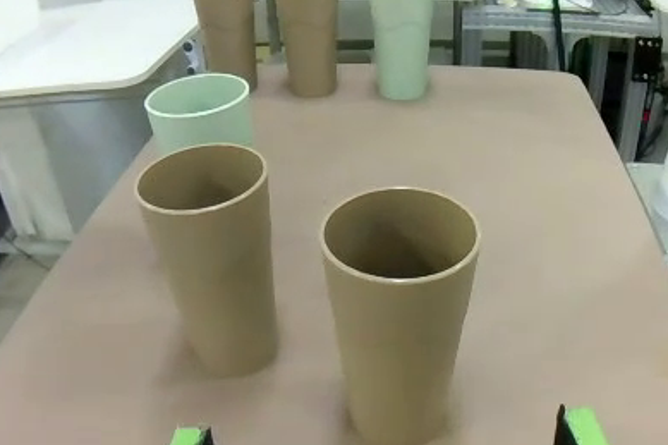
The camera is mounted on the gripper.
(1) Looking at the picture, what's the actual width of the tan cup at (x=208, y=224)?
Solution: around 7 cm
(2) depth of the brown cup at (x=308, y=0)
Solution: around 78 cm
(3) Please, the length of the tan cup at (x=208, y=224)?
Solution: around 17 cm
